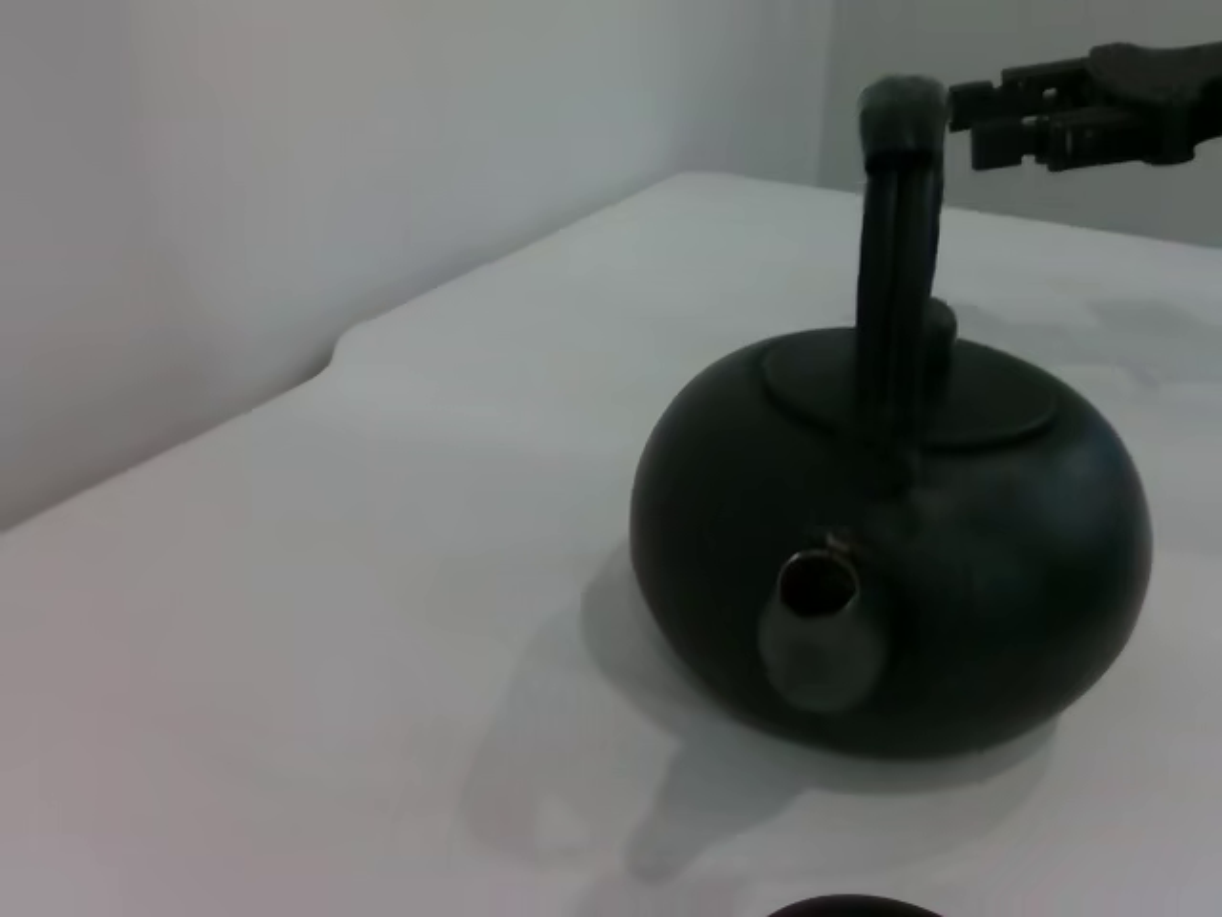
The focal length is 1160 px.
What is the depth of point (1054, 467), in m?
0.269
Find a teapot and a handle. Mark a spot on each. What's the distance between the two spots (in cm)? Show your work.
Teapot: pixel (892, 524), depth ≈ 25.6 cm
Handle: pixel (905, 113), depth ≈ 24.6 cm
Offset in the image plane ≈ 8.7 cm
Depth offset = 25.6 - 24.6 = 1.0 cm
Total distance = sqrt(offset in the image plane^2 + depth offset^2) = sqrt(8.7^2 + 1.0^2) = 8.8 cm
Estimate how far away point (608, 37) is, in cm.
68.3
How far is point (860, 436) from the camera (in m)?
0.265
